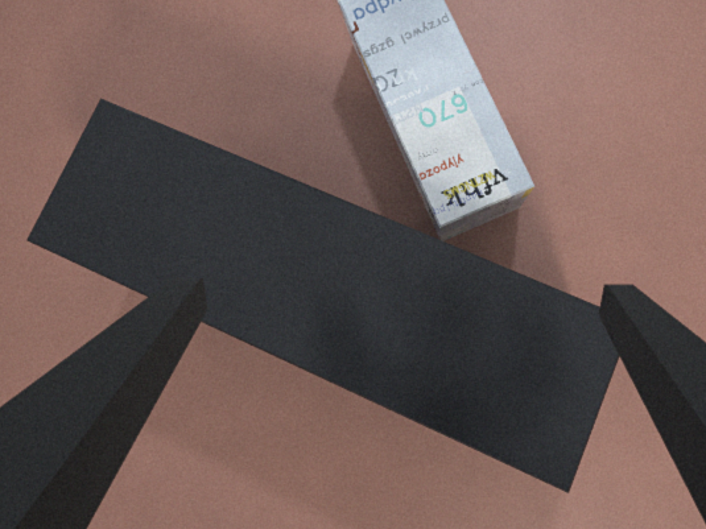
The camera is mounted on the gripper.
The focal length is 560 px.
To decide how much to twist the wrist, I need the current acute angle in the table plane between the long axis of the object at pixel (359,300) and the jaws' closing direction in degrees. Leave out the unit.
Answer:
23
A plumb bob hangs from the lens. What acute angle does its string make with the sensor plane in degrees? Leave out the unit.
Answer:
79
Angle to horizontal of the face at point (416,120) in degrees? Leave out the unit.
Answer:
0
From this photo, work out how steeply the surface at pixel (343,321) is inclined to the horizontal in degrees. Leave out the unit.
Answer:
0
